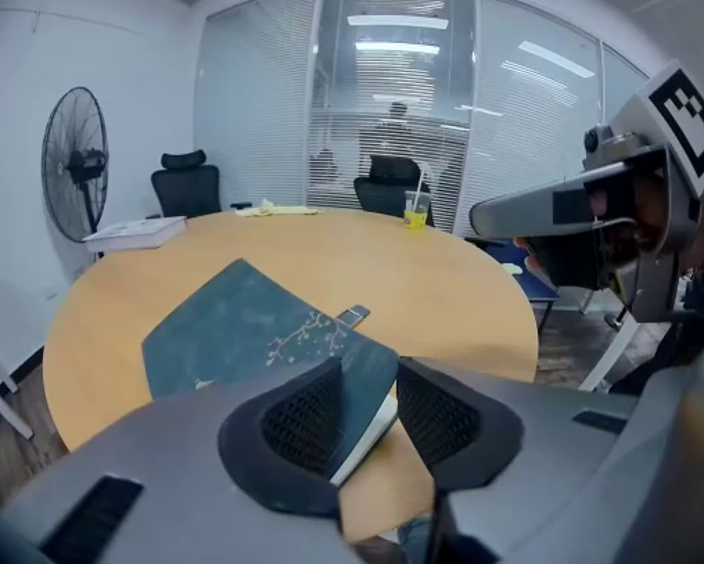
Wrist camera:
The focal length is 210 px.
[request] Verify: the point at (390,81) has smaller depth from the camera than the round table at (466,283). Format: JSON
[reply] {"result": false}
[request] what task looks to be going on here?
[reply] gripping a dark teal book-like item
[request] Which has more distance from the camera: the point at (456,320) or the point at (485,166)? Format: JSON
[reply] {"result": "point at (485,166)"}
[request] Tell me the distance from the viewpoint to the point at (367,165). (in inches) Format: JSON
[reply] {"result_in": 48.6}
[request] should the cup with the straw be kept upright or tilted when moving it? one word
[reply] Upright
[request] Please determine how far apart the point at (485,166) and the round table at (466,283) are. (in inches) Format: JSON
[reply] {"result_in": 48.1}
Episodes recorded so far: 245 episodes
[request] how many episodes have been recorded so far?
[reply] 245 episodes have been recorded so far.
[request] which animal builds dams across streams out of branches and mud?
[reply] the beaver
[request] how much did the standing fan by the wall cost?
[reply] Can't tell the fan's price from a photo.
